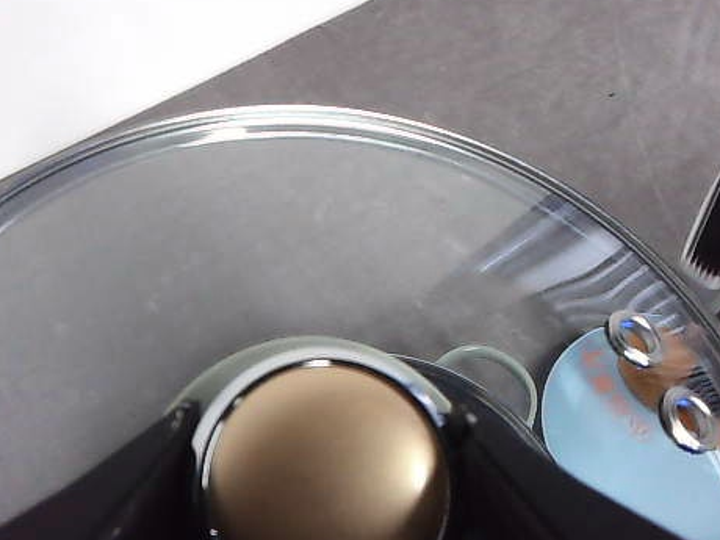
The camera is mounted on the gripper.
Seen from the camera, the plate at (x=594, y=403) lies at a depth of 21.1 inches.
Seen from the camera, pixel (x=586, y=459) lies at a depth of 20.3 inches.
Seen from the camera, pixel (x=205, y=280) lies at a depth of 23.8 inches.
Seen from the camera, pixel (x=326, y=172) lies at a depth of 25.9 inches.
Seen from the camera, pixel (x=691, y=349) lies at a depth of 7.6 inches.
